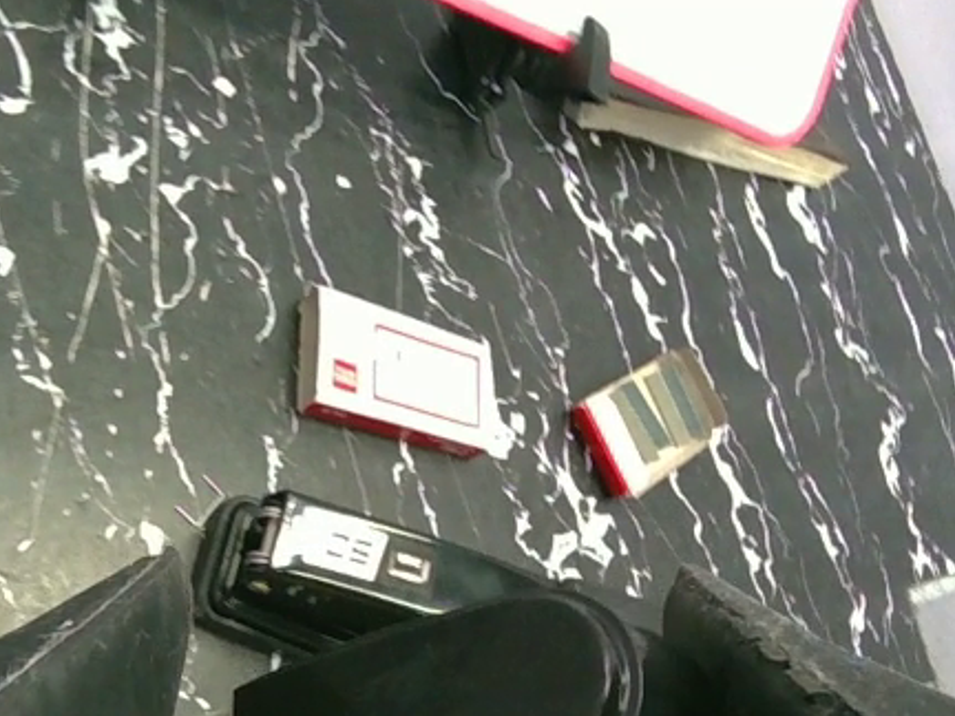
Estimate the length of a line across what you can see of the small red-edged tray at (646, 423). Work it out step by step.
True size ≈ 4.3 cm
Opposite edges: (623, 376), (676, 469)
Apparent size = √((676 - 623)² + (469 - 376)²) = 107 px
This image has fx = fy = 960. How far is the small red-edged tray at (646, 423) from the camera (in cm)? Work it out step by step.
Distance from the camera = focal length × true size / apparent size = 960 × 4.3 / 107 = 38.6 cm
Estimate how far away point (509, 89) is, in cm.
40.4
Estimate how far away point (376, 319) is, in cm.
30.4
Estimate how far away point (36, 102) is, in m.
0.265
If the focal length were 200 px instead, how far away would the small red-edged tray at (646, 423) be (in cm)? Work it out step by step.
Distance from the camera = focal length × true size / apparent size = 200 × 4.3 / 107 = 8.0 cm
